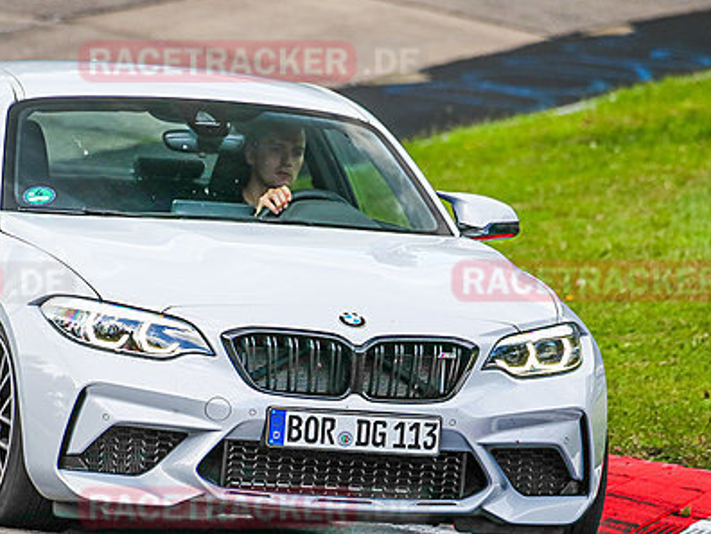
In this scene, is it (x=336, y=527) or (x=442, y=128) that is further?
(x=442, y=128)

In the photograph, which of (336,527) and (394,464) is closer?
(394,464)

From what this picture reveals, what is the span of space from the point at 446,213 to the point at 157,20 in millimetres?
25490

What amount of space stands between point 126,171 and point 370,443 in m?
2.60

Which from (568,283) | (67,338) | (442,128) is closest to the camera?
(67,338)

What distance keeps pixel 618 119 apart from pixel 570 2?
9.51m

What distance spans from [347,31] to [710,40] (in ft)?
14.0

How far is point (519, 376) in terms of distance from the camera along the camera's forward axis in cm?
1621

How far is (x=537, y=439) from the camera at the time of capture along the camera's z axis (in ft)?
53.2

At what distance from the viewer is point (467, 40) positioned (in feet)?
150

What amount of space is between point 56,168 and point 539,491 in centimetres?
242

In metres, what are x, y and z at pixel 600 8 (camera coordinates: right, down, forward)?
(2.52, -2.65, 49.50)

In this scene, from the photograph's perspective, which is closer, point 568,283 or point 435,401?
point 435,401

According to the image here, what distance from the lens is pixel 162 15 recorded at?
4454cm

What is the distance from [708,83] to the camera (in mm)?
42627

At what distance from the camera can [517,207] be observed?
112ft

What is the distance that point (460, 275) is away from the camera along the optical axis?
1690 cm

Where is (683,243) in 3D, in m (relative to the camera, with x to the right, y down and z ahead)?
(2.07, -0.15, 30.41)

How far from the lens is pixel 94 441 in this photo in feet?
50.9

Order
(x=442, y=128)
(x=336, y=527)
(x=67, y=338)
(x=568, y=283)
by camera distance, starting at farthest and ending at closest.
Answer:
(x=442, y=128) → (x=568, y=283) → (x=336, y=527) → (x=67, y=338)

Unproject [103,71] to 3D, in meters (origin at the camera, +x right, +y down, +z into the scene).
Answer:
(-1.02, -0.79, 19.40)

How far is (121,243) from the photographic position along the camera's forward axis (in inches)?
649

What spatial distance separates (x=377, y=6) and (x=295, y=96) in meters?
27.7
